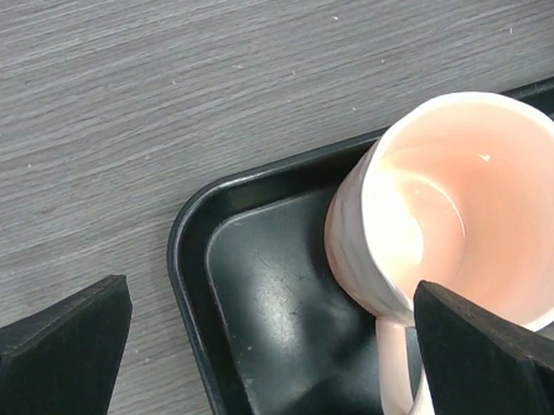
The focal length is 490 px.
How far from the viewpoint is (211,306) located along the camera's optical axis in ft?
0.769

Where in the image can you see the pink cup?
(476,207)

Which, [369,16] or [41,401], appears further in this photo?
[369,16]

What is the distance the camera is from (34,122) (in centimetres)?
24.7

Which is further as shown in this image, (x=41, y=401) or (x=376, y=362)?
(x=376, y=362)

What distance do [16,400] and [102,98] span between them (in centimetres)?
19.7

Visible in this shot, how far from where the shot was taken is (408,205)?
0.815ft

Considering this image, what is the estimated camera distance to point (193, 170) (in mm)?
250

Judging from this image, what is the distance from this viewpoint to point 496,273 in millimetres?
214

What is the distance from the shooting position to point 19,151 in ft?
0.798

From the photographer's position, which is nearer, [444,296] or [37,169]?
[444,296]

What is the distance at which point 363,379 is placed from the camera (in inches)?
9.39

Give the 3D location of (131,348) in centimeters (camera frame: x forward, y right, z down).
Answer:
(23.2, -7.0, 6.8)

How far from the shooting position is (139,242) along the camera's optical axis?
241 millimetres

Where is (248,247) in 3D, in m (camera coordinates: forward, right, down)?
(0.244, -0.014, 0.020)

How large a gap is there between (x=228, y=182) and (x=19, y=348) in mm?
146

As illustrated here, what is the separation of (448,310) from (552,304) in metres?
0.071

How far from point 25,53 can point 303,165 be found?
155mm
